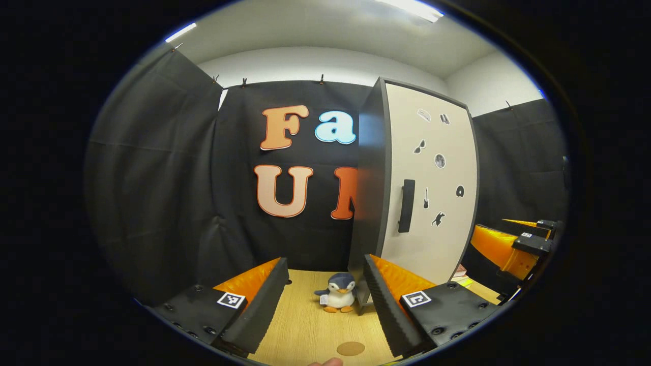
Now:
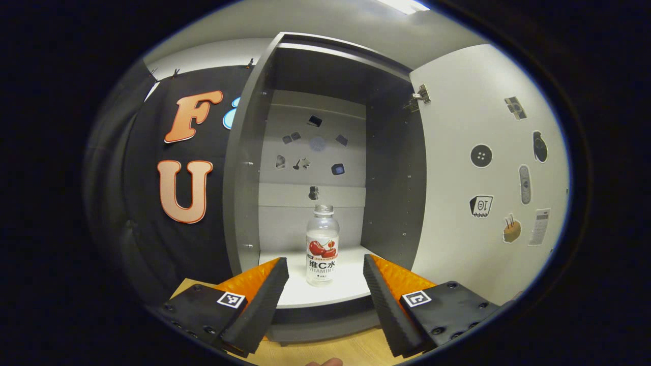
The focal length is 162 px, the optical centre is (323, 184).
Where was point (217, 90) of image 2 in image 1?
[300, 104]
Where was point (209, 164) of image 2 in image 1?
[310, 170]
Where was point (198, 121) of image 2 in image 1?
[292, 132]
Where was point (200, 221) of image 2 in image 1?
[297, 216]
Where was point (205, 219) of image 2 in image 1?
[302, 214]
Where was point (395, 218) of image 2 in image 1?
hidden
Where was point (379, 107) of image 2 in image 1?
hidden
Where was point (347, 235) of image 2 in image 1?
hidden
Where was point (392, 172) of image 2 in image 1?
hidden
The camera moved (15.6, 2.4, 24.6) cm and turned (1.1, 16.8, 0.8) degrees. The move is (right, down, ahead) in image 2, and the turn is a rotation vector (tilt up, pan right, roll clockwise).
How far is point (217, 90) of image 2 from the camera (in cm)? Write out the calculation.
Match in image 1: (300, 104)
Lens distortion: too large to triangulate
Estimated depth: about 57.8 cm
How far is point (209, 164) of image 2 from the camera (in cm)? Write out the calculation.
Match in image 1: (310, 170)
Lens distortion: too large to triangulate
Estimated depth: about 55.4 cm
